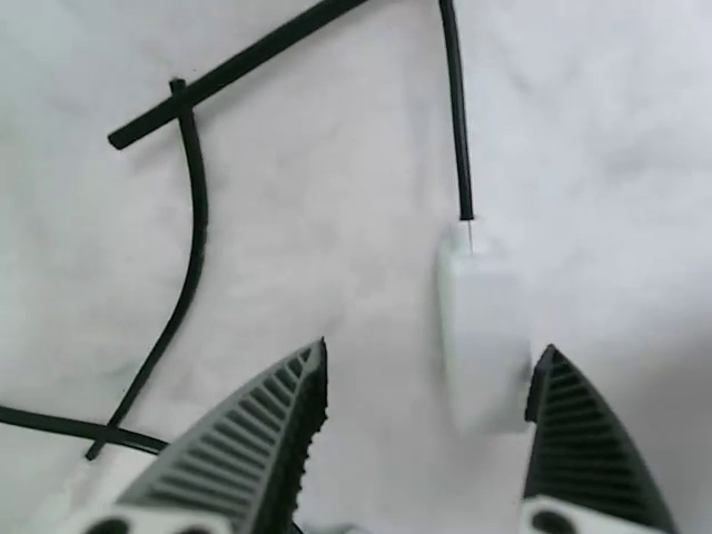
point-to-point distance the spot at pixel (483, 23)–the thin black lead near (455, 111): 2.1cm
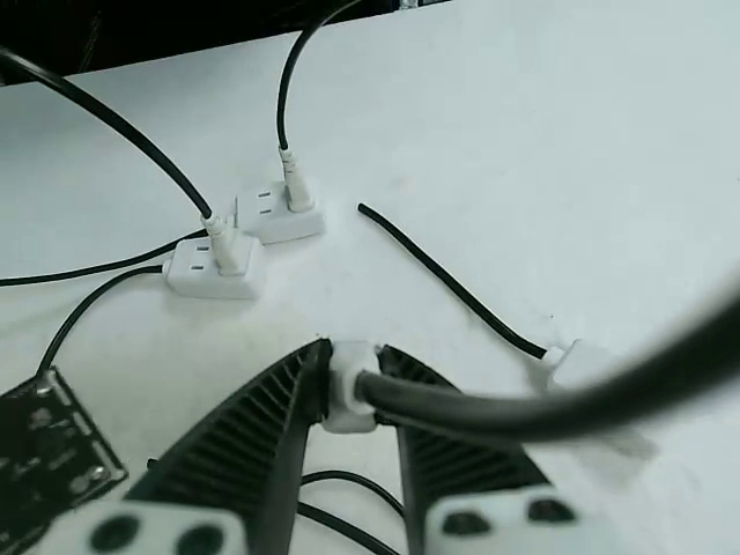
point-to-point distance the small white two-prong plug near (343, 402)–the spot at pixel (397, 275): 15.3cm
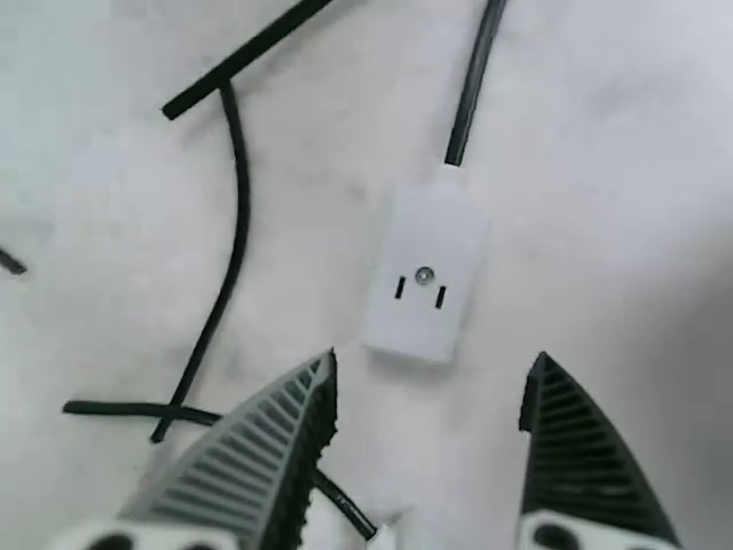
point-to-point distance the spot at pixel (227, 450)–the spot at pixel (639, 141): 14.0cm
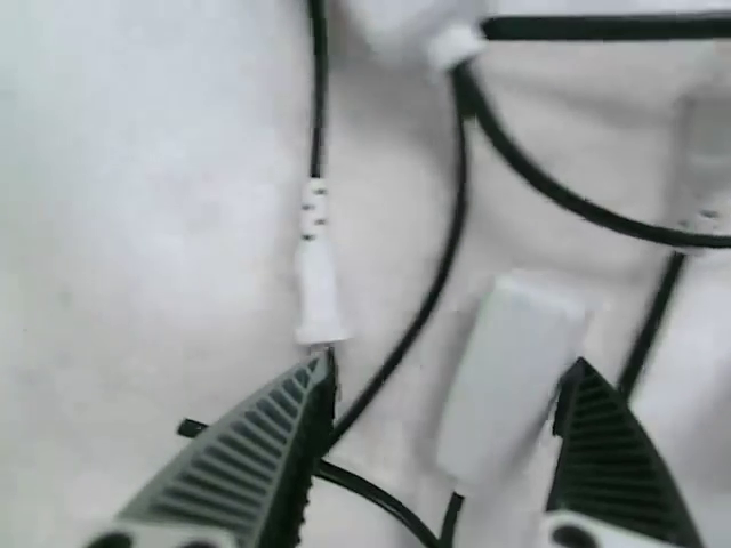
point-to-point distance the loose white plug near (318, 299)–the white block near (503, 378): 5.2cm
